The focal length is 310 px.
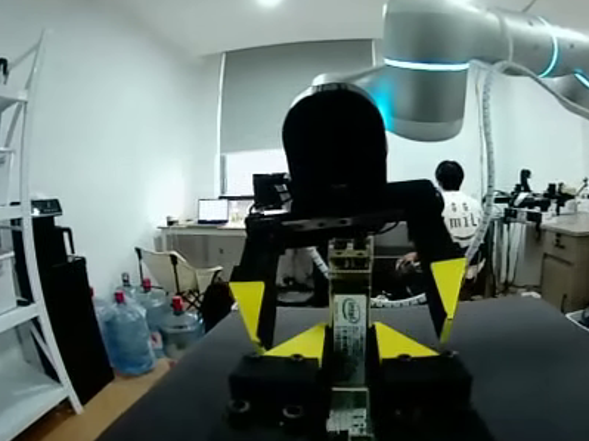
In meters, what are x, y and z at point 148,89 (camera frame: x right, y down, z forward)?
(-1.320, -1.102, 2.324)

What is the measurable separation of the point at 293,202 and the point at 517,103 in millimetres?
3386

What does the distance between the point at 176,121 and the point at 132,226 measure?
1.151 m

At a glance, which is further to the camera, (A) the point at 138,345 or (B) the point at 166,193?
(B) the point at 166,193

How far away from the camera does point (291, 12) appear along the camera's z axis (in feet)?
7.344

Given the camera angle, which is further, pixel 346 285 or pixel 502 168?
pixel 502 168

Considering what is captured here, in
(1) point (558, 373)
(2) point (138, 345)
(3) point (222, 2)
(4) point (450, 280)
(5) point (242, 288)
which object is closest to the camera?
(4) point (450, 280)

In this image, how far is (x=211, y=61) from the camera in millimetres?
3158

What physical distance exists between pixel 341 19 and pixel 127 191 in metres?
2.310

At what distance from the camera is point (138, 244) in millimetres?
2291

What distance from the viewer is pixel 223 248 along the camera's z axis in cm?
323.5

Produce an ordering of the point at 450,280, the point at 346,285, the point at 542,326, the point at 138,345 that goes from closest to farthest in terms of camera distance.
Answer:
the point at 346,285 < the point at 450,280 < the point at 542,326 < the point at 138,345

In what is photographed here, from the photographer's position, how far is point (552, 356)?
0.308 metres

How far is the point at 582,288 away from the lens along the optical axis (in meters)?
1.242

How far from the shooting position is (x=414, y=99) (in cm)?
29.4

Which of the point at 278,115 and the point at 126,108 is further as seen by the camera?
the point at 278,115

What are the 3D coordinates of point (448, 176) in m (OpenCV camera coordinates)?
(1.016, -0.295, 1.874)

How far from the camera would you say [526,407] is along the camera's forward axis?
0.235 meters

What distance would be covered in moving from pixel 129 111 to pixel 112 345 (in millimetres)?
1710

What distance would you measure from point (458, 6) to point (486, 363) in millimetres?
465

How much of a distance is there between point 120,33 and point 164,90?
30.64 inches

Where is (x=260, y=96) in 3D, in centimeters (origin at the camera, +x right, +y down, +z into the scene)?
(-38.6, -127.4, 304.2)

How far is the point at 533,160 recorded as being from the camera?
8.006 feet
